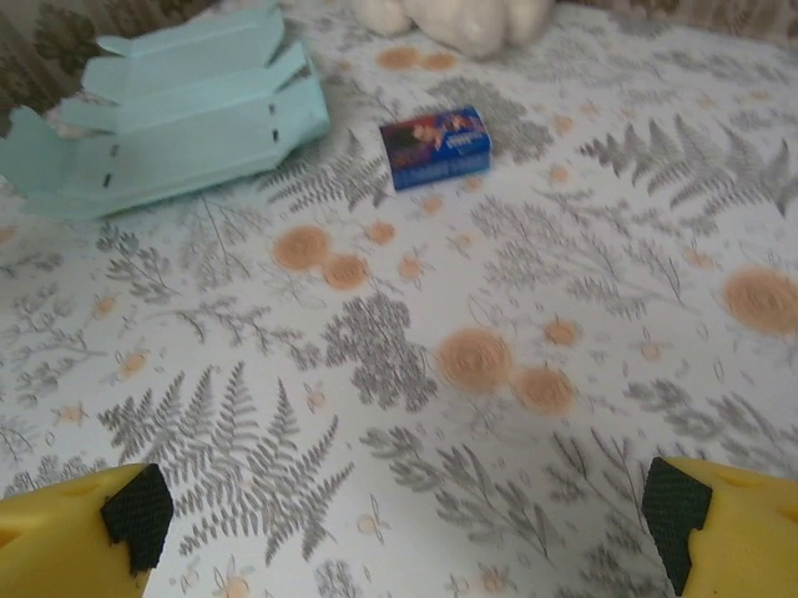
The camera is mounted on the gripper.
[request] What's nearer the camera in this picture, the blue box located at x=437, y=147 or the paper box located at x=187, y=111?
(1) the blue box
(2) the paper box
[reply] (1)
